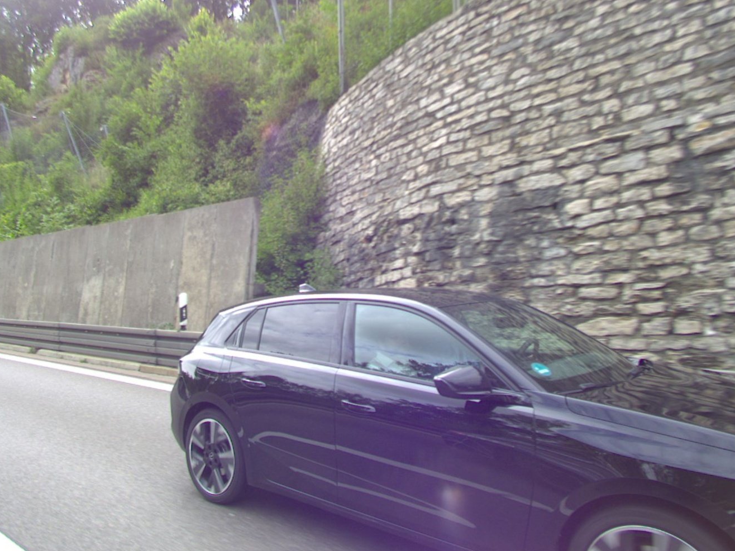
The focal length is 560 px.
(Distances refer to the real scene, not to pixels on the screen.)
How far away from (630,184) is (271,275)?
5798 millimetres

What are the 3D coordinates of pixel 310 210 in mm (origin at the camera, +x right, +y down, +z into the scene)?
(-1129, -1246, 10914)

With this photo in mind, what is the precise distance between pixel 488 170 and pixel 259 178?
26.4 ft

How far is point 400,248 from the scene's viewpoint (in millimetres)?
7920

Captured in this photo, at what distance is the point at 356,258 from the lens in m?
9.06

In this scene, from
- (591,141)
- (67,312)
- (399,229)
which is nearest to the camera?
(591,141)

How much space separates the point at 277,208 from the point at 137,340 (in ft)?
12.1

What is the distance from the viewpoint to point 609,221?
616cm

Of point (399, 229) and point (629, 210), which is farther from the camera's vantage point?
point (399, 229)

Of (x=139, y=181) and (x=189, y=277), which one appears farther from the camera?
(x=139, y=181)

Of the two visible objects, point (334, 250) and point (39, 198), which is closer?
point (334, 250)

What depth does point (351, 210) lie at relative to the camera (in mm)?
9961

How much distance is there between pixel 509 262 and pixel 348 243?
340 cm

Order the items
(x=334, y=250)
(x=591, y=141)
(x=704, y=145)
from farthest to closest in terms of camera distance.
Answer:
(x=334, y=250), (x=591, y=141), (x=704, y=145)

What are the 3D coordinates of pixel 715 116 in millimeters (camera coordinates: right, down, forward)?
(3377, -1503, 5790)

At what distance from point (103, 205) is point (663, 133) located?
20.2 metres

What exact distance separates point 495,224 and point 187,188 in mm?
10595

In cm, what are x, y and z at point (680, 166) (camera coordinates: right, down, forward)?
(311, -106, 589)

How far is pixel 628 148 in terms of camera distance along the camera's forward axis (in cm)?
624

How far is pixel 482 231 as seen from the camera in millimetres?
6978

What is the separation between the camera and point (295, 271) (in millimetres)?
10585

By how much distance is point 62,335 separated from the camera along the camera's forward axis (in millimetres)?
11917

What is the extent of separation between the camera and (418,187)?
782 centimetres
